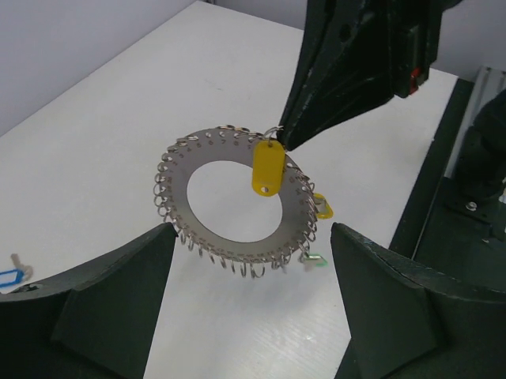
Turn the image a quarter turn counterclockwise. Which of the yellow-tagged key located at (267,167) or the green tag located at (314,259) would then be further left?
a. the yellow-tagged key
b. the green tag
a. the yellow-tagged key

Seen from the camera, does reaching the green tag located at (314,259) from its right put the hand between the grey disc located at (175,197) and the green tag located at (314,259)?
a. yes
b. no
b. no

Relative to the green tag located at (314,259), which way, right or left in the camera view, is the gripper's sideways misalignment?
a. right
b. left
b. left

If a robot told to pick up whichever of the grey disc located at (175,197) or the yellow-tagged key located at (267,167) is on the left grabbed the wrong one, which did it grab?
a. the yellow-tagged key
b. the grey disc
a. the yellow-tagged key

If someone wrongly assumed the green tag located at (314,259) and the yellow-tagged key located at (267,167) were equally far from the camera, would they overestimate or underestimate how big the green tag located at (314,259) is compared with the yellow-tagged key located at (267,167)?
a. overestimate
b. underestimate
b. underestimate

